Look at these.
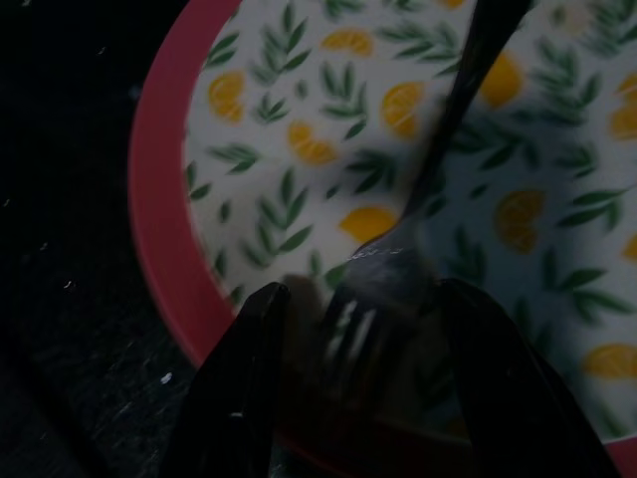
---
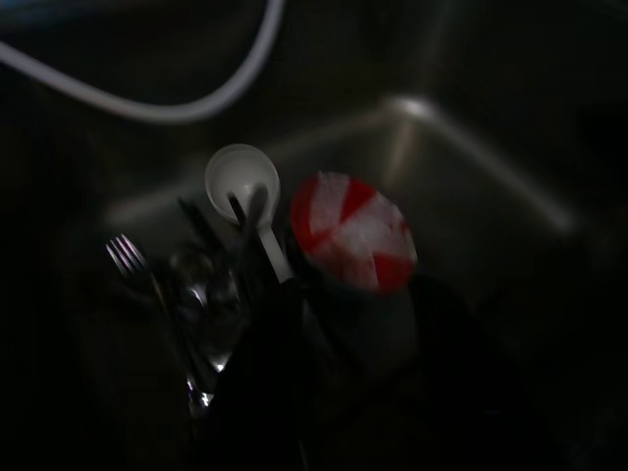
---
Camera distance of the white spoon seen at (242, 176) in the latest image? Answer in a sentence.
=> The white spoon seen at (242, 176) in the latest image appears at a camera distance of 34.6 centimeters.
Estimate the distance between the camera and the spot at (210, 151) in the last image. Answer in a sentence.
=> The distance from the camera to the spot at (210, 151) in the last image comes out to 36.0 centimeters.
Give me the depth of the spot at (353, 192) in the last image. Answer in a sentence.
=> The spot at (353, 192) in the last image is at a depth of 33.9 centimeters.
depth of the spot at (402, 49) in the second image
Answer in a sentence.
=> The z-distance from the camera to the spot at (402, 49) in the second image is 40.1 centimeters.
